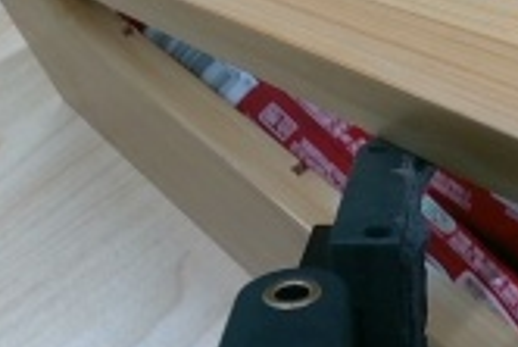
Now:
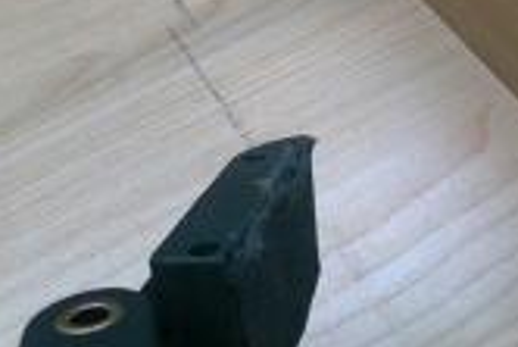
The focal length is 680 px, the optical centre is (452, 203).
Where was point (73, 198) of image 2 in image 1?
out of view
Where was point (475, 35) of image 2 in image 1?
[164, 187]
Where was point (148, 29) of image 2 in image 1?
out of view
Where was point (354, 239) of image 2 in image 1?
out of view
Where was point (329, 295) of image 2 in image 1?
out of view
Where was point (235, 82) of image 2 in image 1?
out of view
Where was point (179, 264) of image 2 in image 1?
on the gripper
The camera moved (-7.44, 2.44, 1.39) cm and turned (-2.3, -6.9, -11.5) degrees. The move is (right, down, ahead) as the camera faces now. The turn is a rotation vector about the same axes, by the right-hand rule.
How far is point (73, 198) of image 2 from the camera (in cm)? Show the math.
Match in image 1: out of view, so can't triangulate
Depth by eye ≈ 19.9 cm
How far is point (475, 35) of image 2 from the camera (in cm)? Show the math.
Match in image 1: (164, 187)
Lens distortion: small
With the camera's turn undone = (164, 187) rotated by (2.3, 6.9, 11.5) degrees = (266, 114)
Shift in x = 266 - 475 = -209 px
Pixels from centre = 266 - 452 = -186 px
Depth = (focal length * move right - pixels from centre * move ahead) / shift = (680 * (-7.44) - (-186) * 1.39) / (-209) = (-5059.2 - (-258.54)) / (-209) = -4800.66 / (-209) = 23.0 cm
